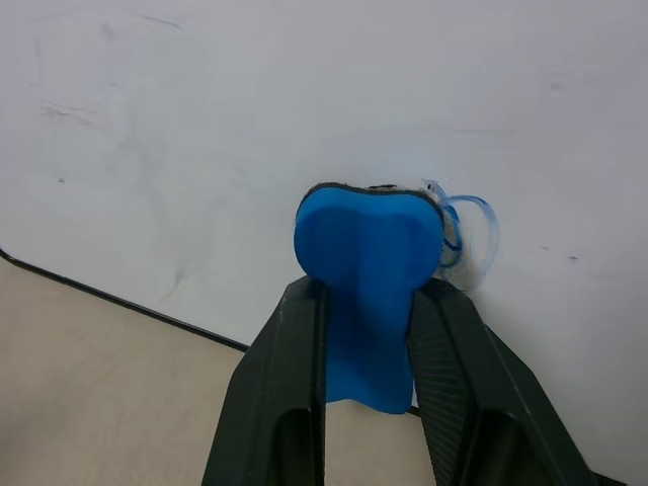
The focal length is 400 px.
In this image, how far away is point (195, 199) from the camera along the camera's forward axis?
0.114 m

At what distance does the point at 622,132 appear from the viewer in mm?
73

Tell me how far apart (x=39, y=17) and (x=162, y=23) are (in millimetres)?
34

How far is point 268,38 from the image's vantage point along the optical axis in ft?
0.269

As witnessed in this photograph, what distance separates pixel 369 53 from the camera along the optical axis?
0.255 ft

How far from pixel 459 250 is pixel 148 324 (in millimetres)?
128

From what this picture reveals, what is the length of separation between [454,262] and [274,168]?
50mm

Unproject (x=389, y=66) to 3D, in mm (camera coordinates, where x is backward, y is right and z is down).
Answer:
(-78, 14, -35)

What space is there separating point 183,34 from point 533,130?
0.076 metres

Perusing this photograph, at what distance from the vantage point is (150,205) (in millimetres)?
121

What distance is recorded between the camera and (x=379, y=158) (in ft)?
0.292

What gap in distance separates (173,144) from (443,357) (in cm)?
8.4

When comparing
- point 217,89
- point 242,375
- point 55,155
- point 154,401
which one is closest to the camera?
point 242,375

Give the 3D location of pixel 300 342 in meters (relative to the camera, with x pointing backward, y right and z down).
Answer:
(-0.070, -0.003, 0.017)

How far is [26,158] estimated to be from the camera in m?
0.125

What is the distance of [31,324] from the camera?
16.5cm

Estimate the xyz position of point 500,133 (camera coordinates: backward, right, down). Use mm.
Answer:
(-79, 36, -22)

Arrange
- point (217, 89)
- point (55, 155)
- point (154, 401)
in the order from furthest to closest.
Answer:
point (154, 401) → point (55, 155) → point (217, 89)

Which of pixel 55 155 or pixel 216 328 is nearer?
pixel 55 155

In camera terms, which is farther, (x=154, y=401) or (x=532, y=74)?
(x=154, y=401)

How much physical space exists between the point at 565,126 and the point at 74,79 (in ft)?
0.379

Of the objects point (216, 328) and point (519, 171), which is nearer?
point (519, 171)

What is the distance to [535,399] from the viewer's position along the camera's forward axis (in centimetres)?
6.3
